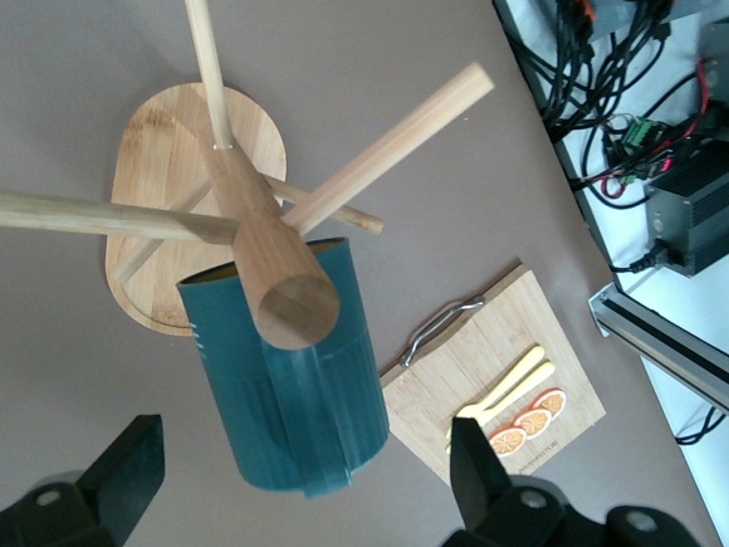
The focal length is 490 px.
Of the cup at pixel (297,394) and the thick peg at pixel (277,268), the manipulator's fingertips sit nearer to the cup.
